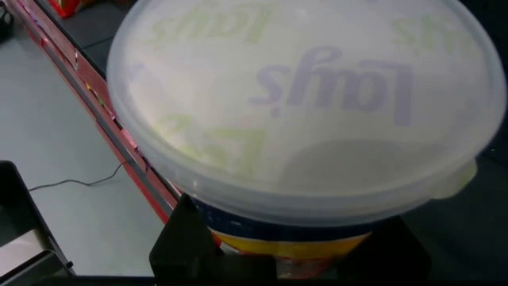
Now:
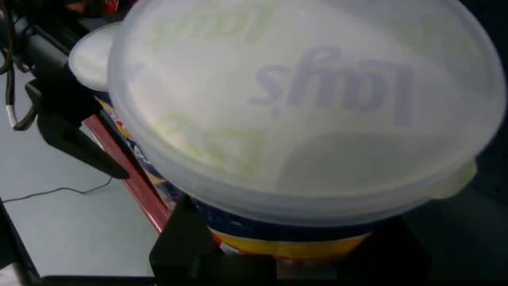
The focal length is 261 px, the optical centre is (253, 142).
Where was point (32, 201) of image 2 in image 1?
[39, 193]
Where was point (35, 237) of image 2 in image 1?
hidden
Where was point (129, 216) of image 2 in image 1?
[135, 207]
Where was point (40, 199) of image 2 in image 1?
[47, 191]
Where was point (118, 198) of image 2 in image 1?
[124, 190]
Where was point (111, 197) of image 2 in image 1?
[116, 189]
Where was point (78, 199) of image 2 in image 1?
[84, 191]
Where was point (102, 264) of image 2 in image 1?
[108, 253]
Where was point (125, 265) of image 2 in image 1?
[130, 255]
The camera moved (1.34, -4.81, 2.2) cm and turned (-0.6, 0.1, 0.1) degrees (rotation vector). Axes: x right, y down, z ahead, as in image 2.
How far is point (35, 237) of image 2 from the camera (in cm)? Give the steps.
Match in image 1: hidden, so can't triangulate
Estimated depth ≈ 118.6 cm
